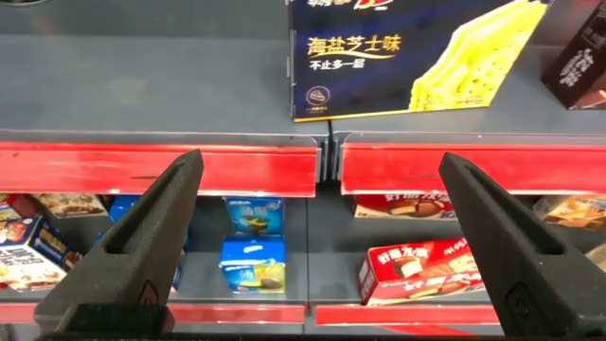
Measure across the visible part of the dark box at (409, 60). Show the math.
Real size ≈ 15.2 cm
Opposite edges: (291, 60), (513, 60)
Apparent size = 513 - 291 = 222 px
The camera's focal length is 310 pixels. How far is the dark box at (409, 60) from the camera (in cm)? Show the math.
Depth = focal length * real size / apparent size = 310 * 15.2 / 222 = 21.2 cm
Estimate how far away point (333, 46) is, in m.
0.189
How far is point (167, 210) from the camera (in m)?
0.089
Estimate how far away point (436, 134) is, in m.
0.227
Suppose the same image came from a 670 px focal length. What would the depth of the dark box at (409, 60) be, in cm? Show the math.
Depth = focal length * real size / apparent size = 670 * 15.2 / 222 = 45.9 cm
